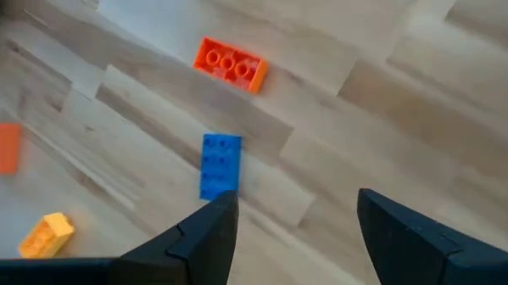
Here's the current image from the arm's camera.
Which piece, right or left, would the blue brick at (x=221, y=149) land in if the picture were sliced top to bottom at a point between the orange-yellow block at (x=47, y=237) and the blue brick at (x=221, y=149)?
right
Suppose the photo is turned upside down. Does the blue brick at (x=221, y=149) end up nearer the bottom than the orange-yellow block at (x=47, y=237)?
yes
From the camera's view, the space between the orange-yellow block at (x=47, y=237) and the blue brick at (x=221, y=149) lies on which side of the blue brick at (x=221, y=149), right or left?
left
